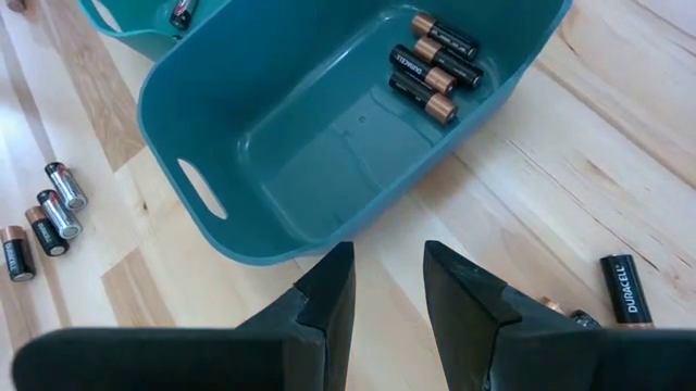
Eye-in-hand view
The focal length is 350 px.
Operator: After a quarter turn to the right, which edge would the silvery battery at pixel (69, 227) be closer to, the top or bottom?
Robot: Top
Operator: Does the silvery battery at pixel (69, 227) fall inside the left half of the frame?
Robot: Yes
